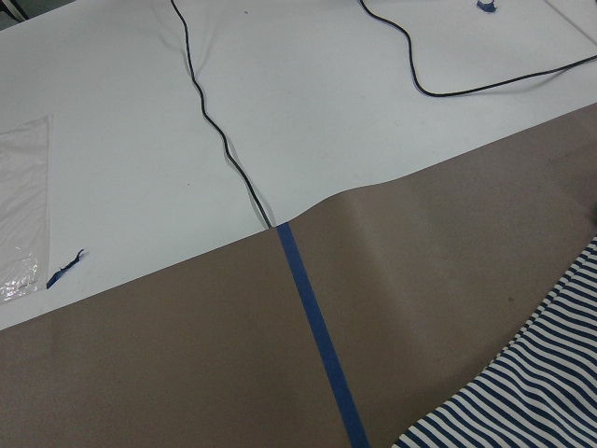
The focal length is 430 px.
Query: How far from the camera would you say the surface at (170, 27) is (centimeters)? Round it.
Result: 69 centimeters
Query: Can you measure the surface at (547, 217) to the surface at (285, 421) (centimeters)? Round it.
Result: 22 centimeters
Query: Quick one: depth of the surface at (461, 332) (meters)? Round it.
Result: 0.27 meters
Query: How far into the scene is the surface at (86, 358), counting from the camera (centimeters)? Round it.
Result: 31 centimeters
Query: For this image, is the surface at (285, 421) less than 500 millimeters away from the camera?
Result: yes
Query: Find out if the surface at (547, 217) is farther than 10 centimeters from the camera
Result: yes
